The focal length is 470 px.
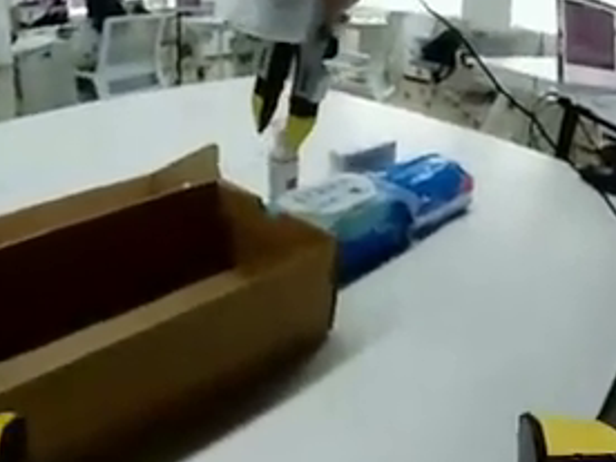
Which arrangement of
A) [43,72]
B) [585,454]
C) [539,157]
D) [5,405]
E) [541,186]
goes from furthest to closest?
[43,72] → [539,157] → [541,186] → [5,405] → [585,454]

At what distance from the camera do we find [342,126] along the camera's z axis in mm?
942

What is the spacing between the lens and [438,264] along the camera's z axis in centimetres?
49.8

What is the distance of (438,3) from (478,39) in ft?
2.45

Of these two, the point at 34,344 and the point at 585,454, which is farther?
the point at 34,344

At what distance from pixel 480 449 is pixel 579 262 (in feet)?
1.08

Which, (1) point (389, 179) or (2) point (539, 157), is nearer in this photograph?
(1) point (389, 179)

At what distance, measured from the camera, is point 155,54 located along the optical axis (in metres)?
2.70

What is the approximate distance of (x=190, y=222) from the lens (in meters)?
0.43

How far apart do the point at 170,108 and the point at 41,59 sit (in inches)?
91.19

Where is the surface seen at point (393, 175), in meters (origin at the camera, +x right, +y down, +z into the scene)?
(0.104, -0.067, 0.563)

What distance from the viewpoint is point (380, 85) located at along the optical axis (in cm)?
256.7

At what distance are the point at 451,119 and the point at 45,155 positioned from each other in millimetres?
3824

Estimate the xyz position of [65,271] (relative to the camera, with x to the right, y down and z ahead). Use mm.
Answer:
(-197, 34, 350)

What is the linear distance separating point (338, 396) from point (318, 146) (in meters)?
0.55

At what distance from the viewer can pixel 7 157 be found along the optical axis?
72.0 centimetres

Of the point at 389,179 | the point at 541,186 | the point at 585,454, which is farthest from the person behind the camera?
the point at 541,186

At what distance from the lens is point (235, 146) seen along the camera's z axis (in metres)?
0.80

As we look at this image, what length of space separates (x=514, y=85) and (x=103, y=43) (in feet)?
7.33

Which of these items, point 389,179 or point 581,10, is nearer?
point 389,179

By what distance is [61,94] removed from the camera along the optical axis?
9.122ft

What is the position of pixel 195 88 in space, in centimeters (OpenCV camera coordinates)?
(-30.3, -39.0, 122.1)

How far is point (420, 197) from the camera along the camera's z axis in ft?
1.77
